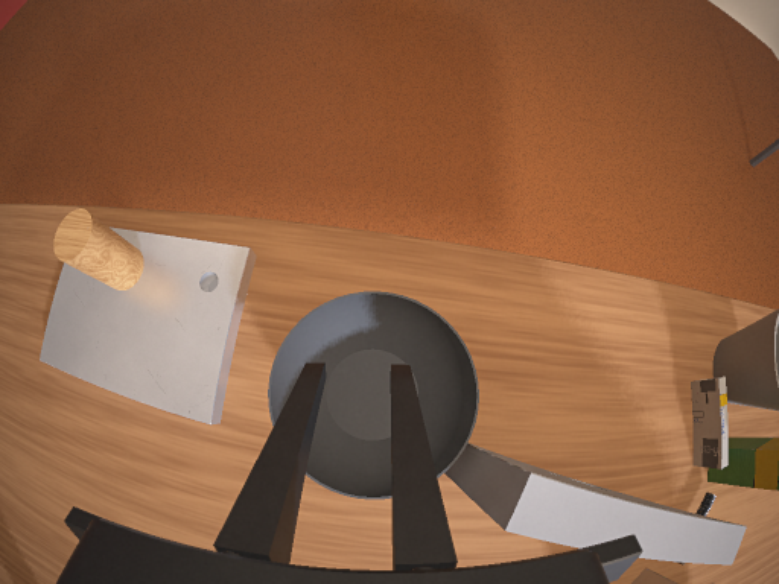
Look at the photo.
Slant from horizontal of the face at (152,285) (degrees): 0
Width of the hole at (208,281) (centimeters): 1.4
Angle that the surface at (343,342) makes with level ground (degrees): 49
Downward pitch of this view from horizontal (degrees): 74
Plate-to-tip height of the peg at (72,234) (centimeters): 6.3
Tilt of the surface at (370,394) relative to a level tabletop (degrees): 0
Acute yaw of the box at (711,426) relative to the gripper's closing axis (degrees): 87
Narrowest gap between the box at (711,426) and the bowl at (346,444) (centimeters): 21.8
